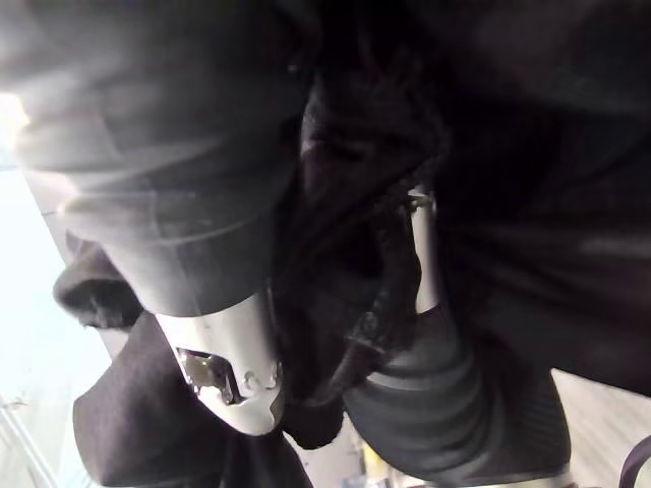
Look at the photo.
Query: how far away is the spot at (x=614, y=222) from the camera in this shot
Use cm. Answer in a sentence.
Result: The spot at (x=614, y=222) sits 7.7 cm from the camera.
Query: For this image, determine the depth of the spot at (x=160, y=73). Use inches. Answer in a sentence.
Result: The range from the camera to the spot at (x=160, y=73) is 1.3 in.
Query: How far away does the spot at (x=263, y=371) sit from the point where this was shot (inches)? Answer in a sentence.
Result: The z-distance from the camera to the spot at (x=263, y=371) is 2.7 in.
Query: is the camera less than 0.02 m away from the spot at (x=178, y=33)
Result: Nope.
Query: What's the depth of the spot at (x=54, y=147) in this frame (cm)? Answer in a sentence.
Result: In this image, the depth of the spot at (x=54, y=147) is roughly 3.9 cm.
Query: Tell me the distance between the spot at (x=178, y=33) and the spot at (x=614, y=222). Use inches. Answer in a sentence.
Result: The actual distance between the spot at (x=178, y=33) and the spot at (x=614, y=222) is close to 4.0 in.
